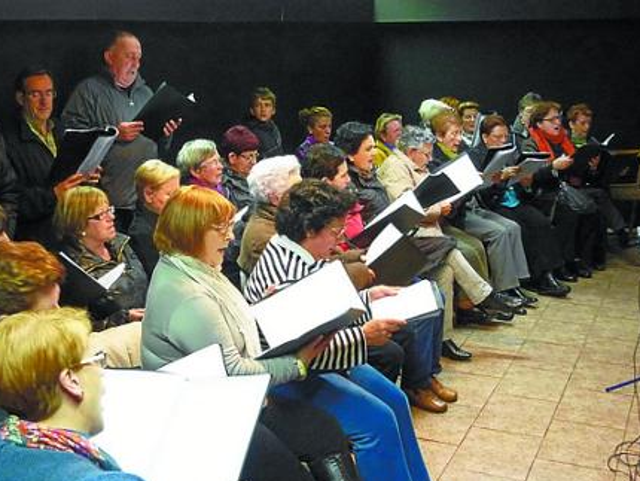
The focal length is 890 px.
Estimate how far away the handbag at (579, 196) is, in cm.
691.4
